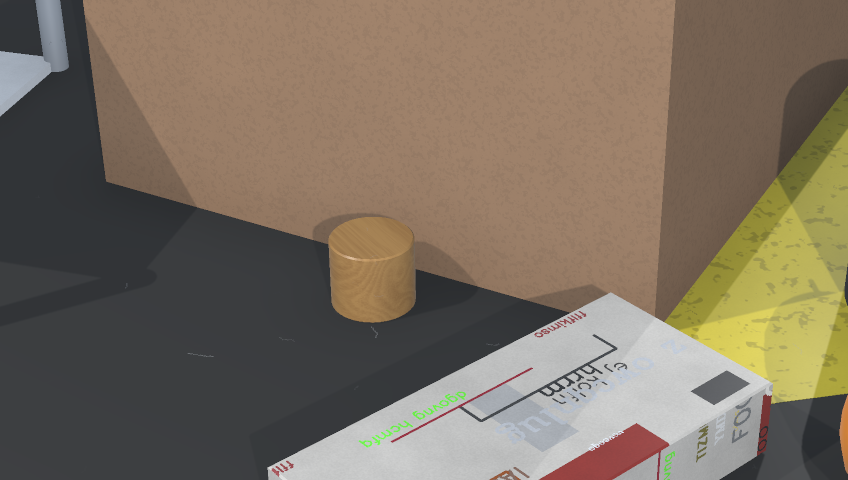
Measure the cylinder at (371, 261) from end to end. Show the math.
Physical span ≈ 4.8 cm
Edge pixels: (370, 217), (373, 322)
Span in the image = √((373 − 370)² + (322 − 217)²) = 105 px
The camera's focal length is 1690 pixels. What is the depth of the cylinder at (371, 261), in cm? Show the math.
Distance from the camera = focal length × physical span / span in the image = 1690 × 4.8 / 105 = 77.3 cm
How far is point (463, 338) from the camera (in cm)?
73.4
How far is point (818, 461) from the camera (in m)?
0.658
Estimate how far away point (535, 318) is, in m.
0.747
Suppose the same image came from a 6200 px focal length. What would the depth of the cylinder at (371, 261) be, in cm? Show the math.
Distance from the camera = focal length × physical span / span in the image = 6200 × 4.8 / 105 = 283.4 cm
